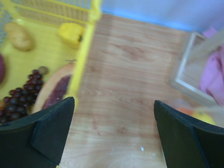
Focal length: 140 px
- Kindly provide the distance between the yellow pepper @ 71,34 and the surface at 177,98.
[A] 41.3 centimetres
[B] 9.7 centimetres
[C] 15.7 centimetres
[D] 25.5 centimetres
- [A]
- Kindly provide the distance between the surface at 190,111 and the yellow basket @ 84,59.
[A] 15.1 centimetres
[B] 67.4 centimetres
[C] 7.1 centimetres
[D] 31.9 centimetres
- [D]
- Kindly provide the distance between the surface at 50,101 and the surface at 200,136.
[A] 147.6 centimetres
[B] 286.6 centimetres
[C] 76.0 centimetres
[D] 39.2 centimetres
- [D]
- Kindly provide the distance between the surface at 72,68 and the surface at 216,29.
[A] 30.1 centimetres
[B] 60.6 centimetres
[C] 122.0 centimetres
- [B]
